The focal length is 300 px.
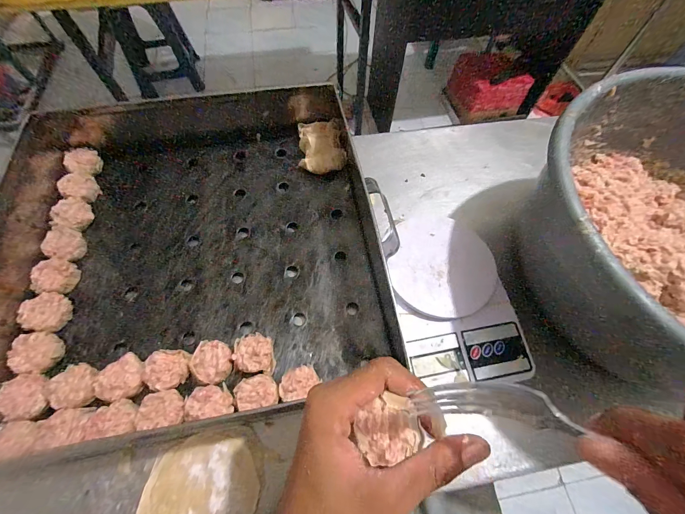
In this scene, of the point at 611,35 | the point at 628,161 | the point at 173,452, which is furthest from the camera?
the point at 611,35

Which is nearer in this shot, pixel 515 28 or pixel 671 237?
pixel 671 237

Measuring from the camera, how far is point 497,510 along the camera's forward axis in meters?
0.434

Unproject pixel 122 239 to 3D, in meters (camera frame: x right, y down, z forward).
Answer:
(-0.287, -0.022, 0.392)

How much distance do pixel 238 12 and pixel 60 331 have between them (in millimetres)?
2095

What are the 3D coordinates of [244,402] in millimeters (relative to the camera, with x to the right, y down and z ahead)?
(-95, 141, 289)

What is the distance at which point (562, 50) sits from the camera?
129.5 centimetres

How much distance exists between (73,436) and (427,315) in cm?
35.8

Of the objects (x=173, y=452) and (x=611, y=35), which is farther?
(x=611, y=35)

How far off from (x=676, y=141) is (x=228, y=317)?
61.2 centimetres

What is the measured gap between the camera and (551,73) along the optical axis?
1.379 meters

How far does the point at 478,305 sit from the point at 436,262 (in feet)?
0.226

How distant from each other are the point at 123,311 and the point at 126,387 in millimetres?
97

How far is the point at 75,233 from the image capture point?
377mm

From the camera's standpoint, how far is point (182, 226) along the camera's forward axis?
1.346ft

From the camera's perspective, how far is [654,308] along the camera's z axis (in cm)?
20.8

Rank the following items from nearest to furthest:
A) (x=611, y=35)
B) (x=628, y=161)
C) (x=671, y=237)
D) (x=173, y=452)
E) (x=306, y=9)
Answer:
(x=173, y=452) < (x=671, y=237) < (x=628, y=161) < (x=611, y=35) < (x=306, y=9)

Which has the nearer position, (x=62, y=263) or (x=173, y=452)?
(x=173, y=452)

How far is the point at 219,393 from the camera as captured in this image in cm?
29.3

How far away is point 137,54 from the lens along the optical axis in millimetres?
1669

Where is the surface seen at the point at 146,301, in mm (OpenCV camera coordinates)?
(-236, 54, 361)

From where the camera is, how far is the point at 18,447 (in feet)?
0.866

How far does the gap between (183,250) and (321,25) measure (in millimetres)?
2070
